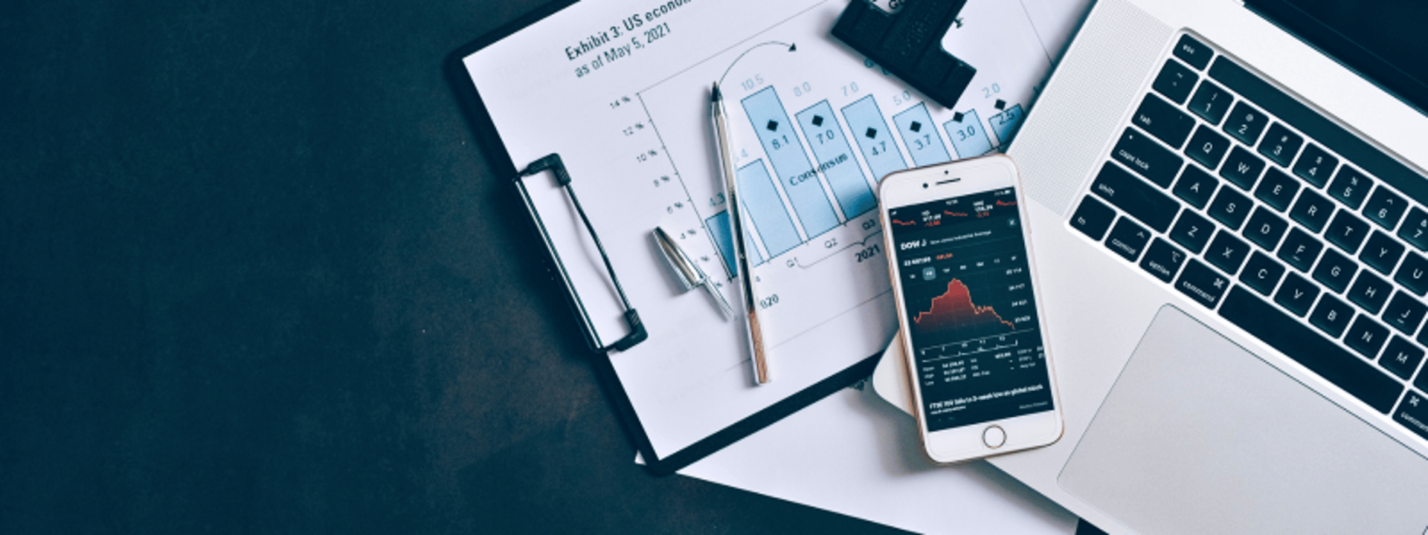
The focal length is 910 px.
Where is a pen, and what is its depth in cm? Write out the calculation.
Position in the image: (738, 238)
Opposite edges: (715, 82), (764, 381)
Apparent span = √((764 - 715)² + (381 - 82)²) = 303 px
Physical span ≈ 14.7 cm
Depth = focal length · physical span / apparent span = 910 · 14.7 / 303 = 44.1 cm
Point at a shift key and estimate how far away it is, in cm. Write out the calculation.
Position in the image: (1136, 197)
Opposite edges: (1097, 174), (1174, 218)
Apparent span = √((1174 - 1097)² + (218 - 174)²) = 89 px
Physical span ≈ 4.0 cm
Depth = focal length · physical span / apparent span = 910 · 4.0 / 89 = 40.9 cm
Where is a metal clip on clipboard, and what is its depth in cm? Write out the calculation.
Position in the image: (560, 266)
Opposite edges: (533, 161), (623, 350)
Apparent span = √((623 - 533)² + (350 - 161)²) = 209 px
Physical span ≈ 10.2 cm
Depth = focal length · physical span / apparent span = 910 · 10.2 / 209 = 44.4 cm
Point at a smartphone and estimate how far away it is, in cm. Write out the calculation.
Position in the image: (970, 310)
Opposite edges: (944, 164), (996, 452)
Apparent span = √((996 - 944)² + (452 - 164)²) = 293 px
Physical span ≈ 13.8 cm
Depth = focal length · physical span / apparent span = 910 · 13.8 / 293 = 42.9 cm
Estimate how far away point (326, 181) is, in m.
0.460
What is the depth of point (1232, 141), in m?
0.406
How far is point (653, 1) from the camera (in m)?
0.452
